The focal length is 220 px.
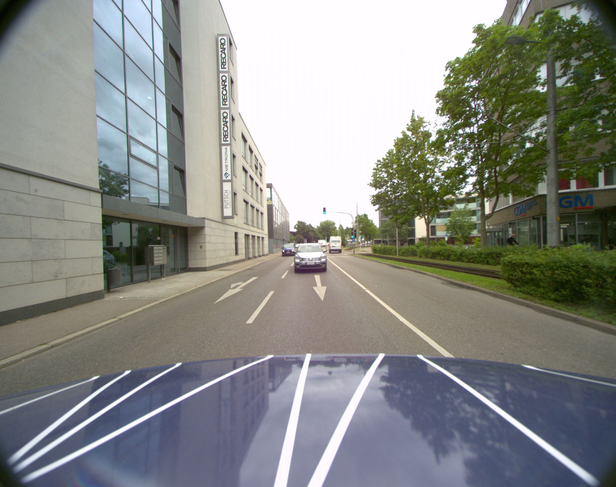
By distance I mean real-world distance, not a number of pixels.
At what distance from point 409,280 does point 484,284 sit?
9.21 ft

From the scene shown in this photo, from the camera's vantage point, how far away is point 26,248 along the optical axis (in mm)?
4836

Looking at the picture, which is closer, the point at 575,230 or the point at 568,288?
the point at 568,288

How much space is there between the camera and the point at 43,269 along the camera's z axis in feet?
16.8

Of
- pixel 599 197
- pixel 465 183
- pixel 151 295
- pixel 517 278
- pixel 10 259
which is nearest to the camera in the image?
pixel 10 259

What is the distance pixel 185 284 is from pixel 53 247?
188 inches

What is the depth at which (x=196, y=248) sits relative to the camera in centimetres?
1328

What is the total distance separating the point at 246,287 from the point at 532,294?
356 inches

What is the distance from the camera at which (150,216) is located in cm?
870

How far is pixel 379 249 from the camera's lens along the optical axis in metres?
29.9

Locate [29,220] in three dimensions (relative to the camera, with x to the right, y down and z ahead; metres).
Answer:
(-6.32, -0.57, 4.90)

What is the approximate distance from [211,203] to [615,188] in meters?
25.2

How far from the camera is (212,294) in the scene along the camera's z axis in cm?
790

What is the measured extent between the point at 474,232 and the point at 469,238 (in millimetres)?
1928

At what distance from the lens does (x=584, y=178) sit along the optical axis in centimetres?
812

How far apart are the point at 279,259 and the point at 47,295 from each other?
65.3ft

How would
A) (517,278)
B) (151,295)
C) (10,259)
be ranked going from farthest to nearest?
(151,295) → (517,278) → (10,259)

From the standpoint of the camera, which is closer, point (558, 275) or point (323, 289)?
point (558, 275)

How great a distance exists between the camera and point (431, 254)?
58.4 ft

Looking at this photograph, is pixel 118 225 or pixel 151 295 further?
pixel 118 225

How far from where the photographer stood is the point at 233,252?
18239 millimetres

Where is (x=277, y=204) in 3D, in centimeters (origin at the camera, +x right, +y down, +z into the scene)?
(-683, -889, 4652)

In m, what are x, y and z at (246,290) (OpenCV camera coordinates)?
(-2.39, 1.70, 8.23)
